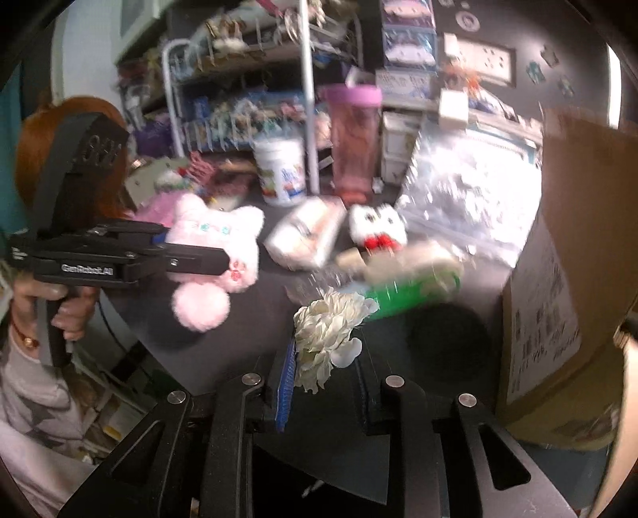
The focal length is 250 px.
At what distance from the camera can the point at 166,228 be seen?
17.9 centimetres

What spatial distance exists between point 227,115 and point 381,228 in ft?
1.244

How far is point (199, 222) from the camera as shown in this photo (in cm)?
16.2

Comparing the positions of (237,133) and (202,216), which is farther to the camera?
(237,133)

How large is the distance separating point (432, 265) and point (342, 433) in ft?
0.484

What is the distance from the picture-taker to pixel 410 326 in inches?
7.20

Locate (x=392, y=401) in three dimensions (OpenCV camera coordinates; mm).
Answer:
(25, 43, 71)

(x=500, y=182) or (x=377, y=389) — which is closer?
(x=377, y=389)

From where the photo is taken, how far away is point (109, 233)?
14.4cm

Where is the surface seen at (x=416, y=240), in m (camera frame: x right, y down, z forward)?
(0.114, -0.036, 0.268)

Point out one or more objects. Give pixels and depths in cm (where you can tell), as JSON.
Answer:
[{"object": "cream fabric flower", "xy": [329, 331], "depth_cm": 10.5}, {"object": "cardboard box", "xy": [558, 279]}]

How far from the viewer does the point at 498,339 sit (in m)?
0.159

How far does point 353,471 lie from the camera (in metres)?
0.107

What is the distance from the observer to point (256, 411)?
6.8 centimetres

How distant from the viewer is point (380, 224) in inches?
9.72

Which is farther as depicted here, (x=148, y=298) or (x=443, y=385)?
(x=148, y=298)

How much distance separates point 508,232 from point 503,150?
0.428ft

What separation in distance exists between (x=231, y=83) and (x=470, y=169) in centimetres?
62.1
